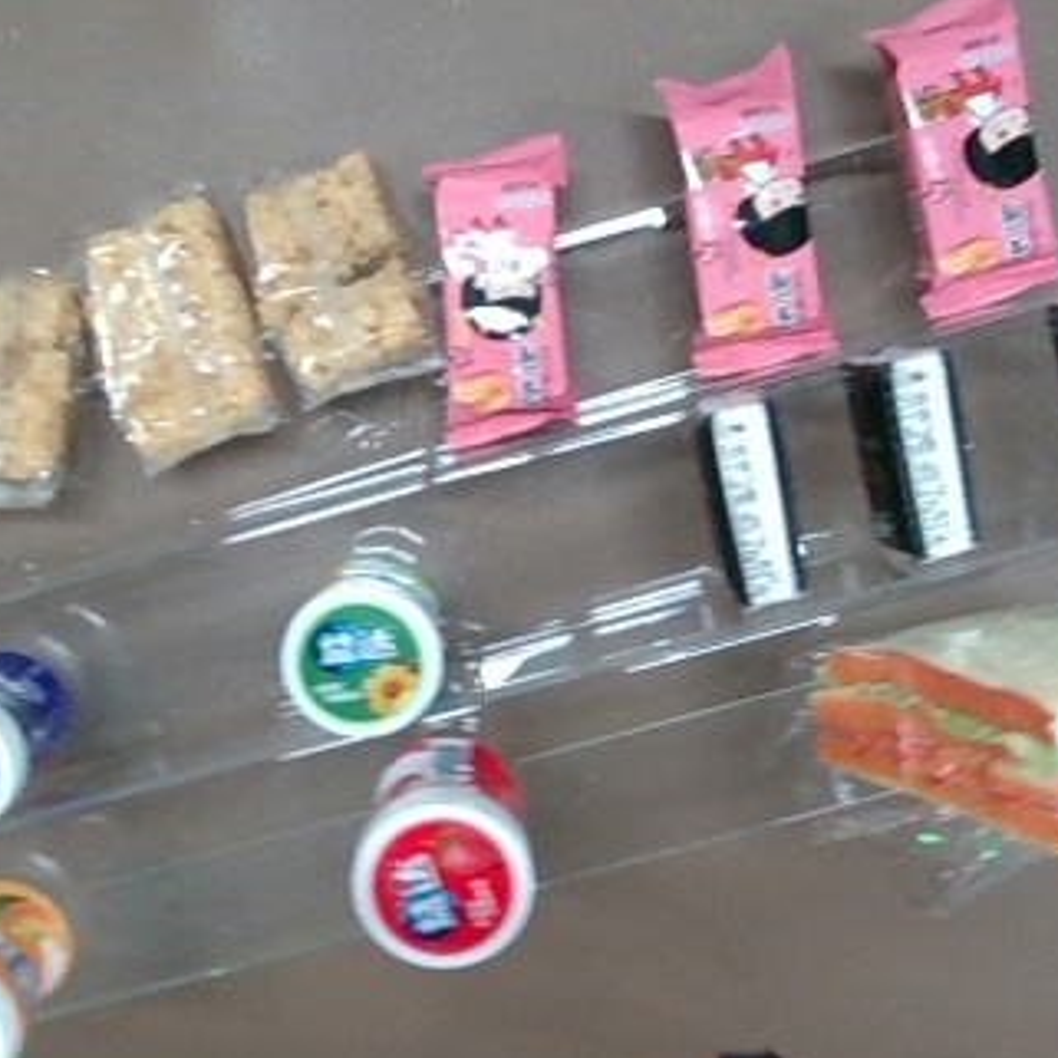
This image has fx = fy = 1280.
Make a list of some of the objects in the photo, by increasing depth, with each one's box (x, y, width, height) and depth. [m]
1. white round object: [349, 788, 188, 181], 0.395 m
2. white round object: [280, 573, 165, 165], 0.442 m
3. small black box: [844, 349, 135, 215], 0.447 m
4. small black box: [699, 399, 109, 207], 0.451 m
5. pink snack packet: [425, 135, 152, 317], 0.515 m
6. pink snack packet: [656, 46, 181, 333], 0.519 m

